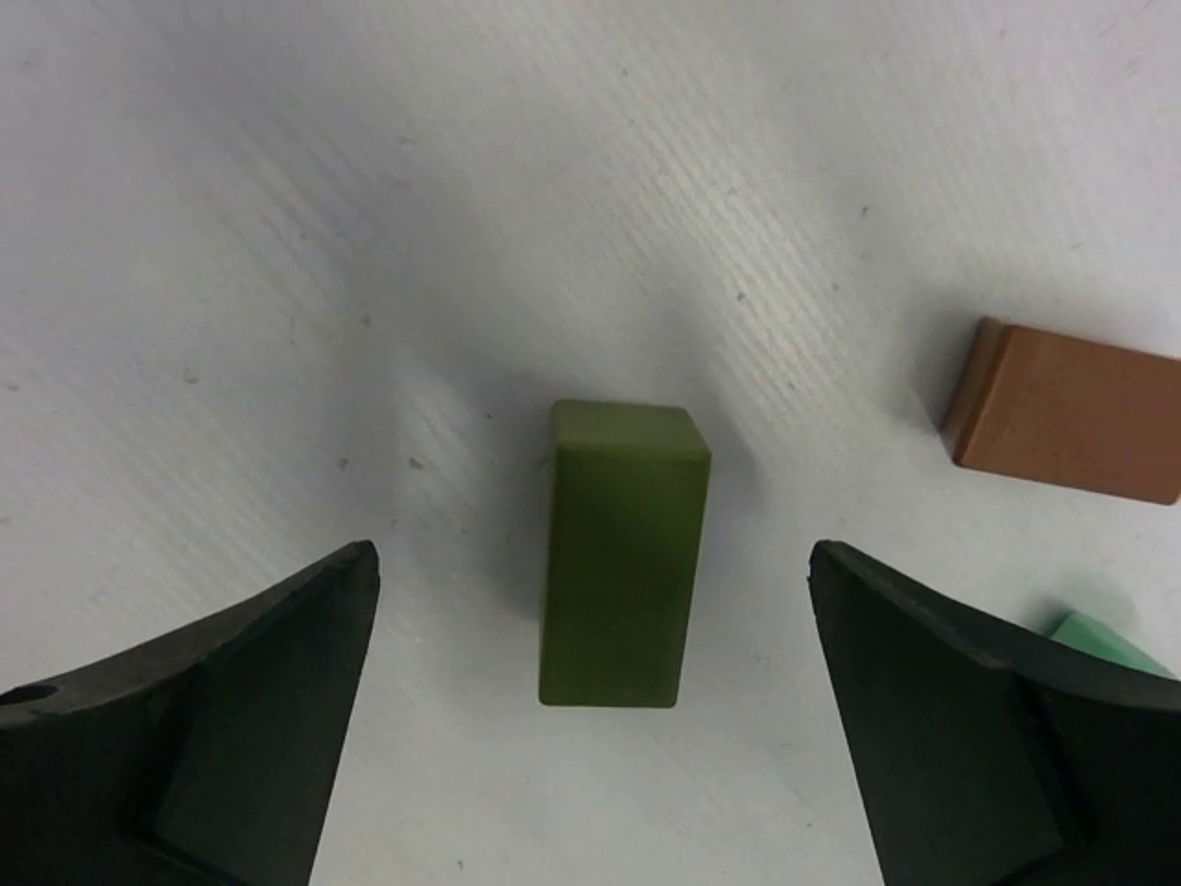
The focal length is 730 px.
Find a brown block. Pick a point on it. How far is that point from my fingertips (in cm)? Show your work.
Where the fingertips would meet: pixel (598, 542), depth: about 14.9 cm
Brown block: pixel (1052, 407), depth: about 13.5 cm
Ahead = object depth - fingertip depth = 13.5 - 14.9 = -1.4 cm
Right of the fingertips: about 8.5 cm
Down from the fingertips: about -2.7 cm
Straight-line distance = sqrt(ahead^2 + right^2 + down^2) = sqrt((-1.4)^2 + 8.5^2 + (-2.7)^2) = 9.0 cm
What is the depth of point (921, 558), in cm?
17.1
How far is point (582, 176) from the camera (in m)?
0.140
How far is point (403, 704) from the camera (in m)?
0.179
